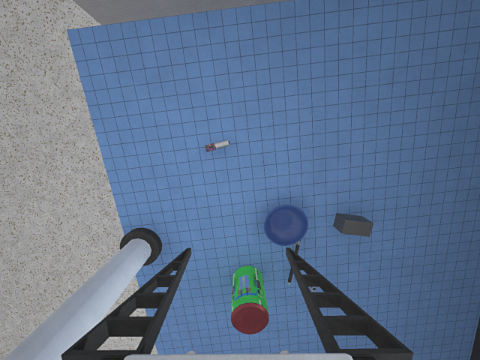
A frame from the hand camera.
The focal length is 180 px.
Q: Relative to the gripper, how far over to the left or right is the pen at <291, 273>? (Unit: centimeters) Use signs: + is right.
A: 12.9
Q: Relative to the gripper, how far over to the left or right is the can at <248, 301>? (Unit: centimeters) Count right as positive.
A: 1.9
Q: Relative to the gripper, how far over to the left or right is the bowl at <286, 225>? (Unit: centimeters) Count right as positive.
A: 11.0
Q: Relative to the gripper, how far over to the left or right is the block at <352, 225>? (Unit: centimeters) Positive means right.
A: 24.4
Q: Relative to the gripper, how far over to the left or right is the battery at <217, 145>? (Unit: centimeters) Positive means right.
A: -4.4
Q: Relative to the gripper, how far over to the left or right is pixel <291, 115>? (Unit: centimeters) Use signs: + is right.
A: 10.8
